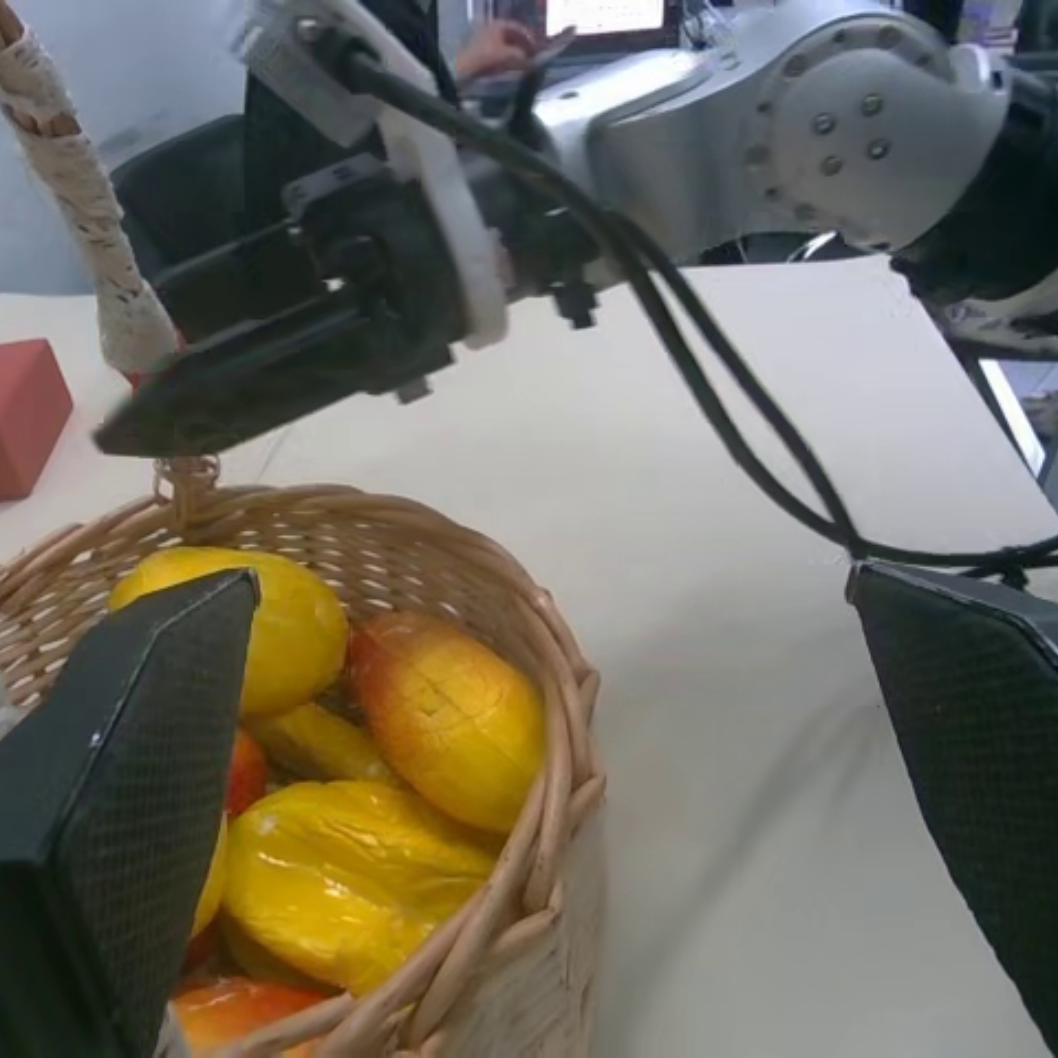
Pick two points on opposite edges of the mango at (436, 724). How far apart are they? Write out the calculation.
True size ≈ 4.2 cm
Opposite edges: (398, 775), (492, 651)
Size in the image = sqrt((492 - 398)^2 + (775 - 651)^2) = 156 px
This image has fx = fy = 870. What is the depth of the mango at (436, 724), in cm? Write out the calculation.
Depth = focal length * true size / size in the image = 870 * 4.2 / 156 = 23.4 cm
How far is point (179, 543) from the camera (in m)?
0.27
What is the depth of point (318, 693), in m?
0.27
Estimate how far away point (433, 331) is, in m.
0.21
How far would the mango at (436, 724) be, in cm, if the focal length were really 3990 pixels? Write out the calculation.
Depth = focal length * true size / size in the image = 3990 * 4.2 / 156 = 107.4 cm
